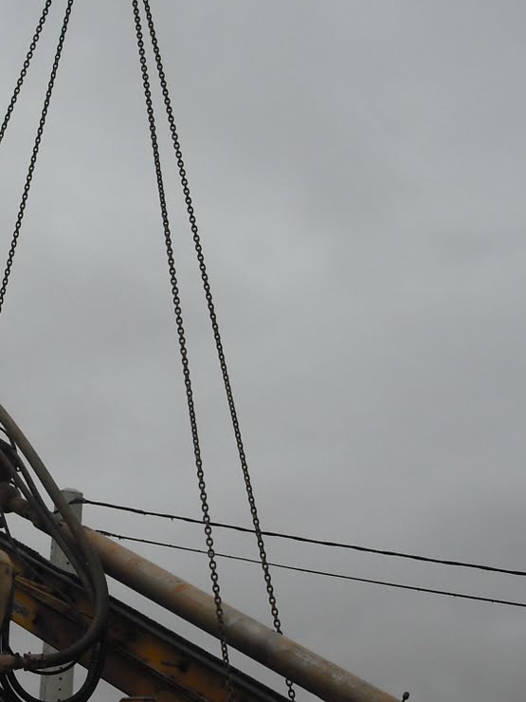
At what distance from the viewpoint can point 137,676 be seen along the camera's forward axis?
8.30 meters

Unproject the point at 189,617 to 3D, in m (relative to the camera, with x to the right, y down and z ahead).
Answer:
(-0.47, 1.70, 8.33)

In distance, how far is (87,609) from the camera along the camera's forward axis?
8.48 metres

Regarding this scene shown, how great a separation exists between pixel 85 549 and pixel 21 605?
702 mm

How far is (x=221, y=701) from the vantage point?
26.6 feet

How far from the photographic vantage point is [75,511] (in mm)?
8477

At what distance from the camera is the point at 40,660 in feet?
25.7

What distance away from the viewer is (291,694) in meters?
7.90

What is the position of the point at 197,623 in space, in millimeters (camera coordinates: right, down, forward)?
(-411, 1734, 8304)

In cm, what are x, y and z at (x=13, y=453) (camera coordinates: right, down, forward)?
(-171, 71, 899)

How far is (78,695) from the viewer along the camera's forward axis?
8090 mm

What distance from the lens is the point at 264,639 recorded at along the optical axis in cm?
801

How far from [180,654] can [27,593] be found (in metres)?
1.15

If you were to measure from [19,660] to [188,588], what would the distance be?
3.91ft

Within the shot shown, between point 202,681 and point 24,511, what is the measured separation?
176 cm

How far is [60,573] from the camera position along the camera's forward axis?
8.63m
